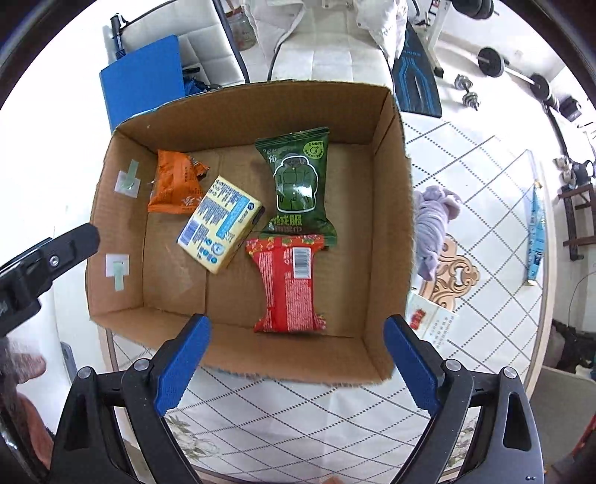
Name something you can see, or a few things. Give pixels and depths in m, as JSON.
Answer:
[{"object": "yellow pack", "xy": [219, 223], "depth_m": 0.236}, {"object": "cardboard box", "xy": [238, 112], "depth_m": 0.211}, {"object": "red packet", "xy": [289, 283], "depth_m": 0.232}, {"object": "lilac cloth", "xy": [434, 223], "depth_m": 0.218}, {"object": "counter", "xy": [484, 178], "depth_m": 0.249}, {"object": "orange packet", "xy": [174, 182], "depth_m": 0.237}]

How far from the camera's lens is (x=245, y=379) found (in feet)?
0.901

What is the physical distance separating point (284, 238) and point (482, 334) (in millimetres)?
317

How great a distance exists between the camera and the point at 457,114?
0.940 metres

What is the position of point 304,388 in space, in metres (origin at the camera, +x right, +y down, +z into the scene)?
(0.010, 0.181, 0.265)

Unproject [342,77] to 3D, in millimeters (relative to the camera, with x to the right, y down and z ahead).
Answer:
(153, -588, 597)

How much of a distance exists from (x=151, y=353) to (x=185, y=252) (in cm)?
18.9

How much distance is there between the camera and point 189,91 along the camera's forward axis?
582 mm

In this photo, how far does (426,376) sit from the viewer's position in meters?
0.065

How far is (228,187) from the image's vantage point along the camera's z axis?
9.35 inches

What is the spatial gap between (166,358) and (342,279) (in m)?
0.215

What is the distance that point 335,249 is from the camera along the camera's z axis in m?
0.263

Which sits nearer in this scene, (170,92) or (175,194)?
(175,194)

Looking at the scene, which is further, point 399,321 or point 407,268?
point 407,268

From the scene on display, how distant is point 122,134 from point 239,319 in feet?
0.987

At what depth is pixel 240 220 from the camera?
0.238m

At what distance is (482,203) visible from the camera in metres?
0.249

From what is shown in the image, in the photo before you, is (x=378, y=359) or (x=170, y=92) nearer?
(x=378, y=359)
